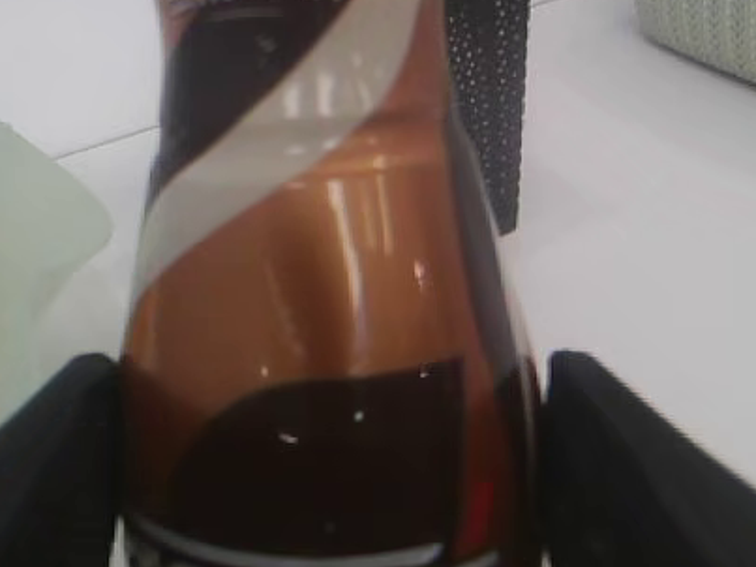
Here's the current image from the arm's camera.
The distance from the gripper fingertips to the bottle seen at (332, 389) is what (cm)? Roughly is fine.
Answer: 3 centimetres
